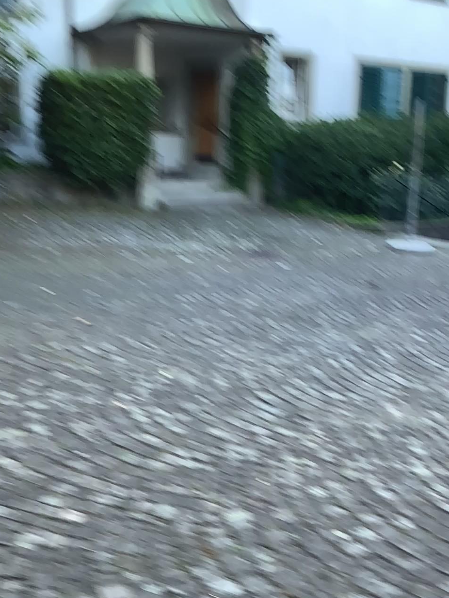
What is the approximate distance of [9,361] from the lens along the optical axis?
4473 millimetres

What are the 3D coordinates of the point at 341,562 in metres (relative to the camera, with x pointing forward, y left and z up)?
(2.55, -0.39, -0.88)

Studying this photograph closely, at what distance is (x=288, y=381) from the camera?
180 inches

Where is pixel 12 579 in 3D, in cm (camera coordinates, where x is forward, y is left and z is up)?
(231, 63, -84)

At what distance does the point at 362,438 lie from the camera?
3741 mm

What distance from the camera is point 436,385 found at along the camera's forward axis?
15.5 ft

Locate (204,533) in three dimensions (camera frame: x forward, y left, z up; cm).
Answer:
(267, 7, -82)

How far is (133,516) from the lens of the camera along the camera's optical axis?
9.03 feet

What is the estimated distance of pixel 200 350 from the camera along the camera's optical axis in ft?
16.5

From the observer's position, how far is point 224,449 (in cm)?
345

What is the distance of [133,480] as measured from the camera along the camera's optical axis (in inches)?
120

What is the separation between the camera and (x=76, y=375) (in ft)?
14.1
